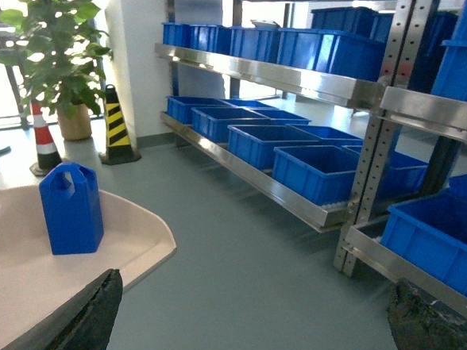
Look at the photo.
To be level with the tray at (13, 271), the gripper must still advance 5.6 inches.
Getting the TCP in line with the tray at (13, 271) takes 8.5 inches to the left and 5.8 inches down.
